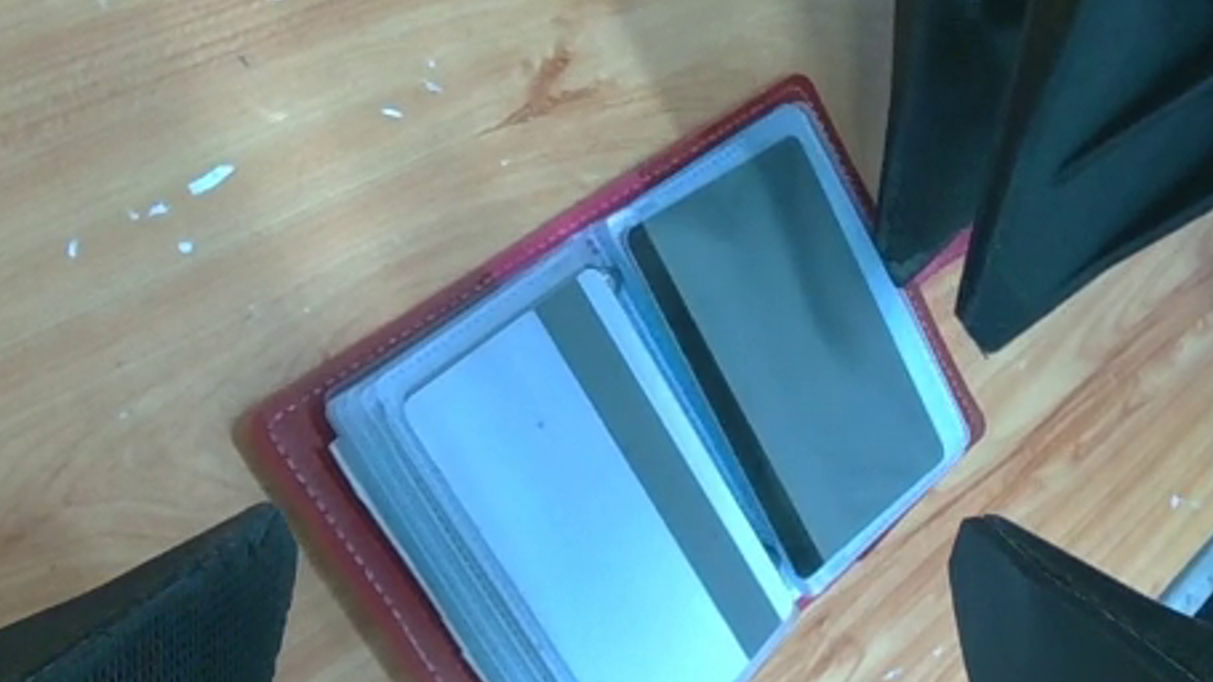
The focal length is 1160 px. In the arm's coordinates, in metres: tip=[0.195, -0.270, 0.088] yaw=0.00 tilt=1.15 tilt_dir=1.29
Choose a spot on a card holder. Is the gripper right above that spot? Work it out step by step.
Card holder: pixel (603, 294)
Where the gripper would land: (430, 553)
Offset right in the image ≈ 0.032 m
Offset up in the image ≈ 0.053 m
Image right, in the arm's axes = (cos(yaw), sin(yaw)) = (cos(0.00), sin(0.00)) = (1.000, 0.000)
Image up, in the arm's axes = (-sin(yaw), cos(yaw)) = (0.000, 1.000)
Move = offset right × image right + offset up × image up = 0.032 × (1.000, 0.000) + 0.053 × (0.000, 1.000) = (0.032, 0.053) m
New position = tip + move = (0.195, -0.270) + (0.032, 0.053) = (0.227, -0.217) m
Distance to move = √(0.032² + 0.053²) = 0.062 m
Lined up (within 0.02 m)? 0.062 ≥ 0.02, so no
